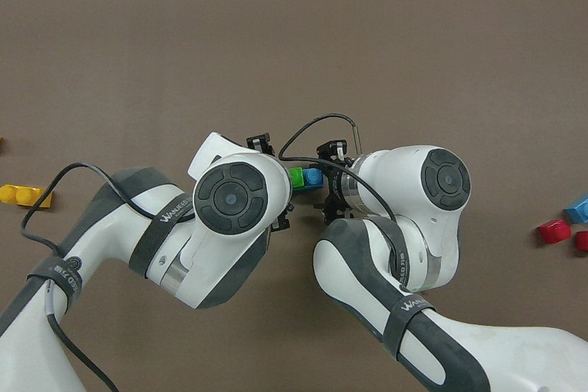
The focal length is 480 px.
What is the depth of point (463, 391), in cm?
40.7
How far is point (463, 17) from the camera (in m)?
0.890
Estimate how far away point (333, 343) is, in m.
0.824
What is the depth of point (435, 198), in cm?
52.4
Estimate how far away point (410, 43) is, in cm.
88.6
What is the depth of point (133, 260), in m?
0.495
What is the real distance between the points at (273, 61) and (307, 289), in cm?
41.3
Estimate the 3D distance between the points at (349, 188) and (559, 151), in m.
0.434
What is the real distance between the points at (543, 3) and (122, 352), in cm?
96.8
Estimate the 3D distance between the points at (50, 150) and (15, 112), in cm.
10.2
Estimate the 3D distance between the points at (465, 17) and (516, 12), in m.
0.093
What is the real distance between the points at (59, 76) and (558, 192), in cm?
92.2
